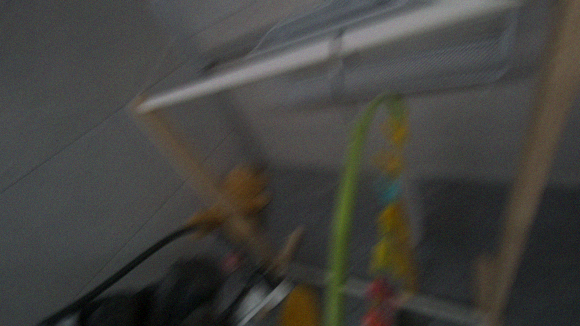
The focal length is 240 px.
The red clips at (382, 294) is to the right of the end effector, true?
yes
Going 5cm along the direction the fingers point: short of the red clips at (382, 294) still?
yes
